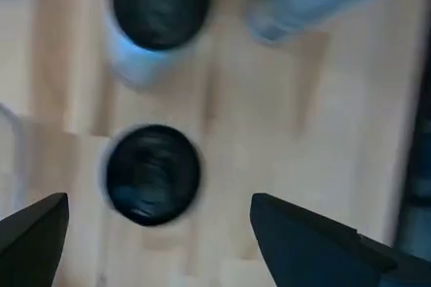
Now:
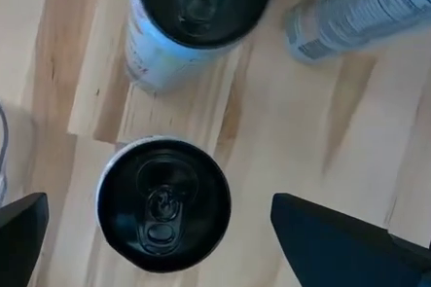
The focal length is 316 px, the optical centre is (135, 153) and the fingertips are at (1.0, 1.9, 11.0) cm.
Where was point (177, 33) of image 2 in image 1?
[145, 41]
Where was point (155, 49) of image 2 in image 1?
[130, 54]
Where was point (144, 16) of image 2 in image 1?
[117, 30]
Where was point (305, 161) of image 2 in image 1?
[279, 130]
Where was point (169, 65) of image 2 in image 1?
[144, 67]
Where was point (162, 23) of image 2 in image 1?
[132, 35]
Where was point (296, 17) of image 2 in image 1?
[252, 6]
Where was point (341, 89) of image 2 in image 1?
[302, 63]
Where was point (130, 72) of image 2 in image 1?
[114, 72]
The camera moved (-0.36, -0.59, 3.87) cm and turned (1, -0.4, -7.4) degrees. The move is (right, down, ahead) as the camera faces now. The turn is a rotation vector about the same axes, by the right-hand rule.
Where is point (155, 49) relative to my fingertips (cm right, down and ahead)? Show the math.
Match in image 1: (130, 54)
Lens distortion: small, but there's too little parallax to triangulate reliably
Depth ~ 14.0 cm
Right of the camera = (x - centre x) * depth / focal length = (155 - 135) * 14.0 / 316 = 0.9 cm
Down from the camera = (y - centre y) * depth / focal length = (49 - 153) * 14.0 / 316 = -4.6 cm
From the fingertips = (right, down, depth) - fingertips = (0.9, -4.6, 14.0) - (1.0, 1.9, 11.0) = (-0.1, -6.5, 3.0) cm
Between the fingers? no
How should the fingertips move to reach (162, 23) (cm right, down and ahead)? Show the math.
Match in image 1: (132, 35)
Lens distortion: small
Corrected for the turn = (132, 35) rotated by (-1, 0.4, 7.4) degrees = (149, 42)
Parallax in y = 42 - 23 = 19 px
Pixels from centre = 42 - 153 = -111 px
Depth = (focal length * move down - pixels from centre * move ahead) / parallax = (316 * (-0.59) - (-111) * 3.87) / 19 = (-186.44 - (-429.57)) / 19 = 243.13 / 19 = 12.8 cm
Right of the camera = (x - centre x) * depth / focal length = (162 - 135) * 12.8 / 316 = 1.1 cm
Down from the camera = (y - centre y) * depth / focal length = (23 - 153) * 12.8 / 316 = -5.3 cm
From the fingertips = (right, down, depth) - fingertips = (1.1, -5.3, 12.8) - (1.0, 1.9, 11.0) = (0.1, -7.2, 1.8) cm
Between the fingers? no
